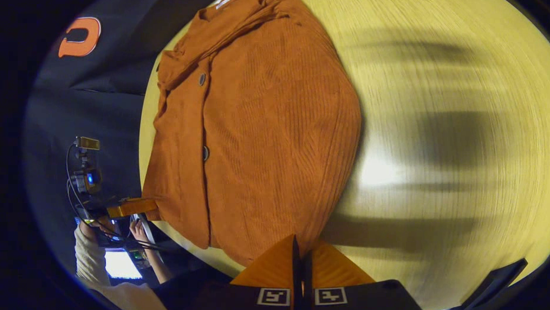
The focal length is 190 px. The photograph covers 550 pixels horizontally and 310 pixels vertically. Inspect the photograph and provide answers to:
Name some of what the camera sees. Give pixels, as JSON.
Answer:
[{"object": "bright screen", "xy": [120, 265]}]

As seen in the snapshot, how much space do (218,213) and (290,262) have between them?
159 millimetres

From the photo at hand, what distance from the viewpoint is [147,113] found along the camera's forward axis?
576 mm

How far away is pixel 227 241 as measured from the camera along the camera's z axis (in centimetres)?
22.2

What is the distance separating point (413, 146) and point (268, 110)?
0.134 m

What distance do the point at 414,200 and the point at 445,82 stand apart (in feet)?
0.354

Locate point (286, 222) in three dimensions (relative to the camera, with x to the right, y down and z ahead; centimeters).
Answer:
(0.9, 7.0, 16.2)

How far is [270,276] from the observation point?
3.27 inches

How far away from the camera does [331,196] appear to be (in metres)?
0.133

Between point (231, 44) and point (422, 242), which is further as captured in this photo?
point (231, 44)

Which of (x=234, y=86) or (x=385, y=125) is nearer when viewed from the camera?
(x=385, y=125)

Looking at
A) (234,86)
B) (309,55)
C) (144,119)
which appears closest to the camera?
(309,55)

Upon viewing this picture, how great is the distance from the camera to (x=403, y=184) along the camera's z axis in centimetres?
11.4

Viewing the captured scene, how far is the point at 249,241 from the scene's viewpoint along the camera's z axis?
7.60 inches

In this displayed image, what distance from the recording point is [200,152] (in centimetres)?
25.2

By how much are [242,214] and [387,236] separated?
5.83 inches

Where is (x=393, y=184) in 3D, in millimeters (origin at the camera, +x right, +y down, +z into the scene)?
(87, 25, 119)

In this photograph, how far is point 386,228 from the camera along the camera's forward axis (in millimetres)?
120
